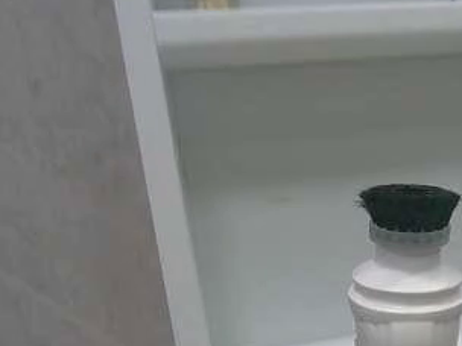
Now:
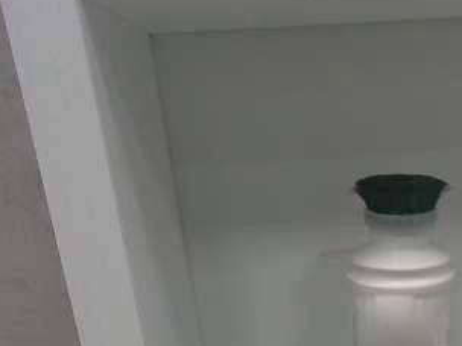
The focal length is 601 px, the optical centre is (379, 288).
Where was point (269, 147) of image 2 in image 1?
[238, 138]
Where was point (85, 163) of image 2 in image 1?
[159, 129]
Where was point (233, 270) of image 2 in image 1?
[216, 214]
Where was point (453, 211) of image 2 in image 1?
[350, 176]
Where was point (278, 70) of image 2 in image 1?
[242, 92]
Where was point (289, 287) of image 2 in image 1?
[251, 224]
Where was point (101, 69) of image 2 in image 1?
[163, 85]
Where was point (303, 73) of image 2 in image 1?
[256, 94]
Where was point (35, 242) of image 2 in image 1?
[93, 197]
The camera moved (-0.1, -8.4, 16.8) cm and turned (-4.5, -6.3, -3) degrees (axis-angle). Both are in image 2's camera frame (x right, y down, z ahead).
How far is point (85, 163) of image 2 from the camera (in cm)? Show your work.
In image 1: (159, 129)
Lens distortion: small
Corrected for the turn = (159, 129) rotated by (4.5, 6.3, 3) degrees = (237, 74)
Disparity in x = 237 − 85 = 152 px
Pixels from centre = 237 − 379 = -142 px
Depth = (focal length × move right − pixels from centre × move ahead) ÷ disparity = (601 × (-0.1) − (-142) × 16.8) ÷ 152 = (-60.1 − (-2385.6)) ÷ 152 = 2325.5 ÷ 152 = 15.3 cm
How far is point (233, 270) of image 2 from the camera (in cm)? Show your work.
In image 1: (216, 214)
Lens distortion: small
Corrected for the turn = (216, 214) rotated by (4.5, 6.3, 3) degrees = (289, 161)
Disparity in y = 161 − 270 = -109 px
Pixels from centre = 161 − 288 = -127 px
Depth = (focal length × move down − pixels from centre × move ahead) ÷ disparity = (601 × (-8.4) − (-127) × 16.8) ÷ (-109) = (-5048.4 − (-2133.6)) ÷ (-109) = -2914.8 ÷ (-109) = 26.7 cm
